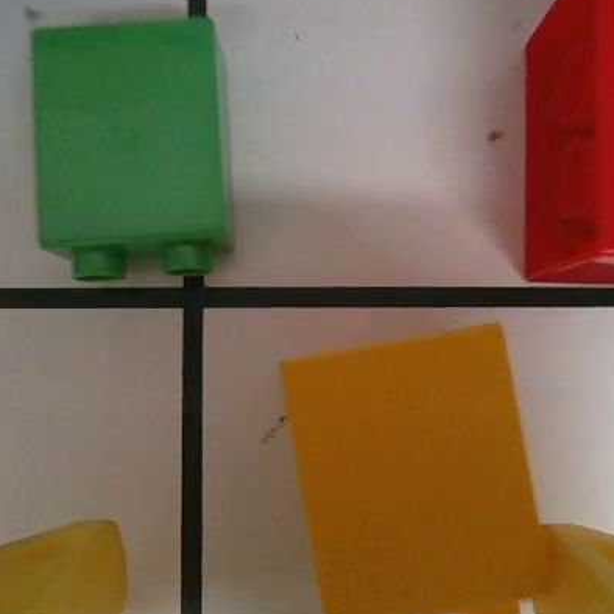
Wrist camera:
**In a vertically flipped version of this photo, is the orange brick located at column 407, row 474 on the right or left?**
right

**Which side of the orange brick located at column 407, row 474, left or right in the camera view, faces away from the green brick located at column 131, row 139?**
right

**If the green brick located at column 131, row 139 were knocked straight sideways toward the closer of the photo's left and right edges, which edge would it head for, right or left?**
left

